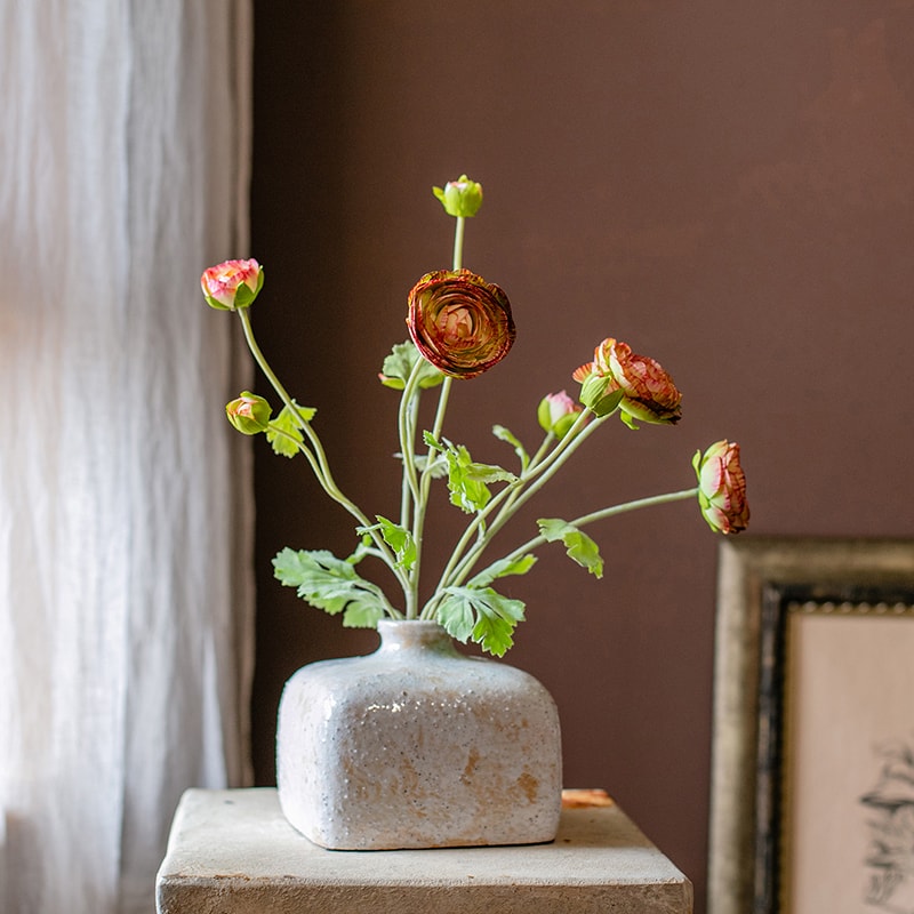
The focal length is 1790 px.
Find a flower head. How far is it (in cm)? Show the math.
Location: (459, 322)
Opposite edges: (419, 280), (498, 361)
Span in pixels = √((498 - 419)² + (361 - 280)²) = 113 px
True span ≈ 6.2 cm
Depth = focal length × true span / span in pixels = 1790 × 6.2 / 113 = 98.2 cm
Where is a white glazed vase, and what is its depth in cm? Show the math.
Location: (418, 748)
Opposite edges: (277, 739), (560, 758)
Span in pixels = √((560 - 277)² + (758 - 739)²) = 284 px
True span ≈ 16.3 cm
Depth = focal length × true span / span in pixels = 1790 × 16.3 / 284 = 102.7 cm
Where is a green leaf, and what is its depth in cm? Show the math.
Location: (330, 586)
Opposite edges: (277, 555), (383, 615)
Span in pixels = √((383 - 277)² + (615 - 555)²) = 122 px
True span ≈ 7.5 cm
Depth = focal length × true span / span in pixels = 1790 × 7.5 / 122 = 110.0 cm
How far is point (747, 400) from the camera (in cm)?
137.1
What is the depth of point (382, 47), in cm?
134.6
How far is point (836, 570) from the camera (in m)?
1.340
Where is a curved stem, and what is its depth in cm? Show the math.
Location: (318, 450)
Opposite edges: (238, 311), (405, 587)
Span in pixels = √((405 - 238)² + (587 - 311)²) = 323 px
True span ≈ 19.4 cm
Depth = focal length × true span / span in pixels = 1790 × 19.4 / 323 = 107.5 cm
